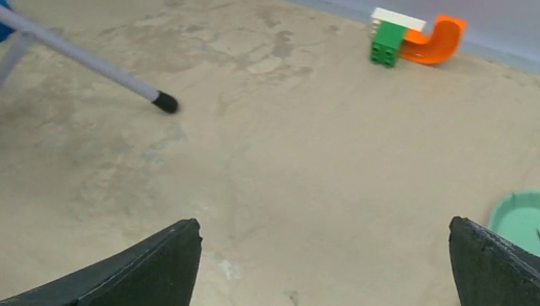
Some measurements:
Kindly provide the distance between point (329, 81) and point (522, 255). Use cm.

44.8

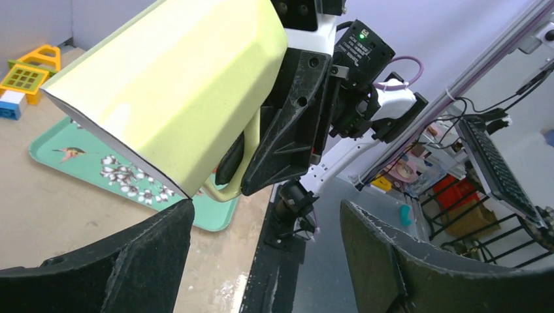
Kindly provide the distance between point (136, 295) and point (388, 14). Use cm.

78.1

